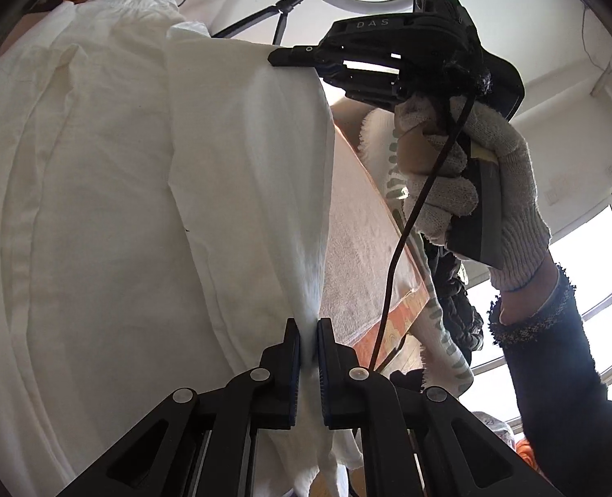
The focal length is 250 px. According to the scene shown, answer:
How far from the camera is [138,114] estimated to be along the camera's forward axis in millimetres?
149

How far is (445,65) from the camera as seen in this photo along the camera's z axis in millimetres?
91

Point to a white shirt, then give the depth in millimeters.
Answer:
[150,193], 136 millimeters

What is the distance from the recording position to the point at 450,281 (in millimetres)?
748

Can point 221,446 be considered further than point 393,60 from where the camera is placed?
No

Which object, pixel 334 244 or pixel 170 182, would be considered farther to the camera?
pixel 334 244

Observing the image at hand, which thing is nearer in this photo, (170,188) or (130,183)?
(130,183)

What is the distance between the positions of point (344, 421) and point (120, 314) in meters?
0.11

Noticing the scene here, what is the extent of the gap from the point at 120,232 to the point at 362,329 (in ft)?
0.81

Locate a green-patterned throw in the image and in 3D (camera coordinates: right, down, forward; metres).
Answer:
(436, 316), at (0.368, 0.188, 0.622)

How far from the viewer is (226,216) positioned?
153 millimetres

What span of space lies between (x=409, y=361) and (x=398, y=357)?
0.16 metres

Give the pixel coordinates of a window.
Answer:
[607,275]

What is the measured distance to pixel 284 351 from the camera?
9.0 cm

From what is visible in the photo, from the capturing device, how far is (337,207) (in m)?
0.37

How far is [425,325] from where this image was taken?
62.0cm

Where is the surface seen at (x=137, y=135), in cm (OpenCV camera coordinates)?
(-12.5, -8.6, 14.3)

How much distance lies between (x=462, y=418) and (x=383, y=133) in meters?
0.83

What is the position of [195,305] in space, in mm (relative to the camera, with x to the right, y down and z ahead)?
(-62, 32, 129)

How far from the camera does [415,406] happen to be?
6.2cm
